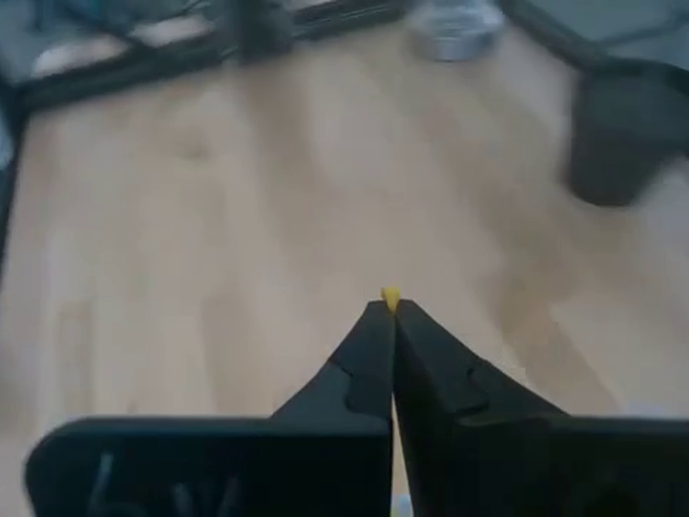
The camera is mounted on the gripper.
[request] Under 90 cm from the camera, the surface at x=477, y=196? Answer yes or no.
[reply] Yes.
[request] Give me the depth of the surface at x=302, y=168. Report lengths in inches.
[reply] Close to 21.1 in.
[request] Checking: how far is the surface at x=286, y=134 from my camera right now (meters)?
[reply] I'd say 0.579 m.
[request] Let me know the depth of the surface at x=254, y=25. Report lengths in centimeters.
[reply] About 66.7 cm.
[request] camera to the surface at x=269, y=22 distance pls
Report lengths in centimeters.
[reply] Roughly 66.9 cm from the viewpoint.
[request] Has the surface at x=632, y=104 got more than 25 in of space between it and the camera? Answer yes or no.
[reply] No.
